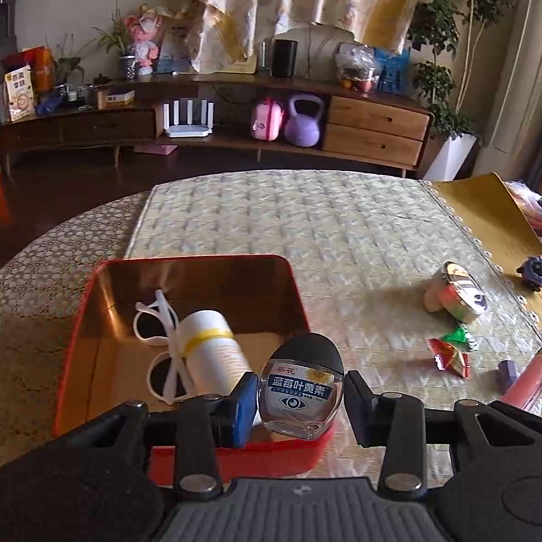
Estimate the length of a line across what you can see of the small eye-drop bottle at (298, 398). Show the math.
Actual size ≈ 5.1 cm
Endpoints: (294, 438), (307, 332)
Size in the image = √((307 − 294)² + (438 − 332)²) = 107 px
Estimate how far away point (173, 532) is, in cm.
4.5
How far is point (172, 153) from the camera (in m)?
1.791
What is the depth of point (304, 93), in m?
1.500
